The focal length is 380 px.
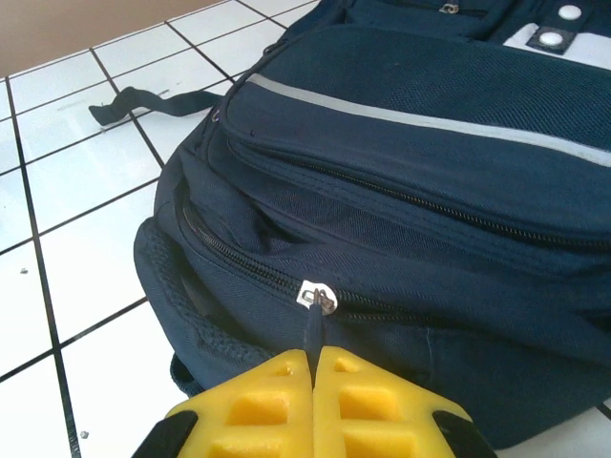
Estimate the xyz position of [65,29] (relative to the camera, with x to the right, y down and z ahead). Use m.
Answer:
(-0.315, -0.268, 0.491)

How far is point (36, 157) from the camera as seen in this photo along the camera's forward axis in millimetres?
326

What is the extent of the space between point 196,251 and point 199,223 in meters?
0.013

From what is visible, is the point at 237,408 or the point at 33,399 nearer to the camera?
the point at 237,408

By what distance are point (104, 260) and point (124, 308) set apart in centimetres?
4.5

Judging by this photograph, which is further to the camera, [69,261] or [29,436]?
[69,261]

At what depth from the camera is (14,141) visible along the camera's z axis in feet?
1.142

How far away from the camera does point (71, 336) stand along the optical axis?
8.17 inches

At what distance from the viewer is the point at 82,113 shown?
36.6 centimetres

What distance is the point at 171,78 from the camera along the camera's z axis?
15.27 inches

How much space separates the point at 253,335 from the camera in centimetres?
15.3

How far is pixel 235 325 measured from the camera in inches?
6.21

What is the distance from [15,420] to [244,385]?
179 millimetres

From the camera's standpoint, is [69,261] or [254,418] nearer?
[254,418]

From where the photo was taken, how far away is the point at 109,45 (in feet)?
1.532

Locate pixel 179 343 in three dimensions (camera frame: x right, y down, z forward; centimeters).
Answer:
(-5.4, 4.7, 15.9)

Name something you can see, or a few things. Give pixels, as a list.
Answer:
- silver slider (317, 298)

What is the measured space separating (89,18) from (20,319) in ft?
1.483
